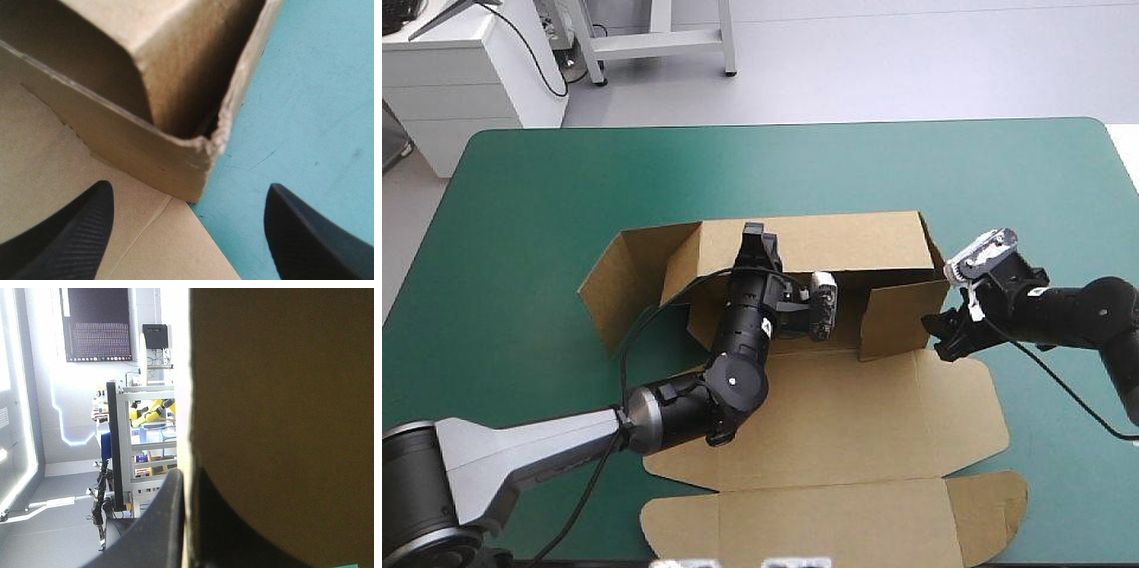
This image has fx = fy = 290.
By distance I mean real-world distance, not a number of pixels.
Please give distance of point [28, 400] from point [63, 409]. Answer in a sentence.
It comes to 0.6 m.
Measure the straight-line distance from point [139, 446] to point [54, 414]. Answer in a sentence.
I'd say 3.0 m.
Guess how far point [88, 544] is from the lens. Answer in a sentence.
Point [88, 544] sits about 3.6 m away.
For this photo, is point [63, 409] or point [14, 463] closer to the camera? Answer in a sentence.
Point [14, 463] is closer to the camera.
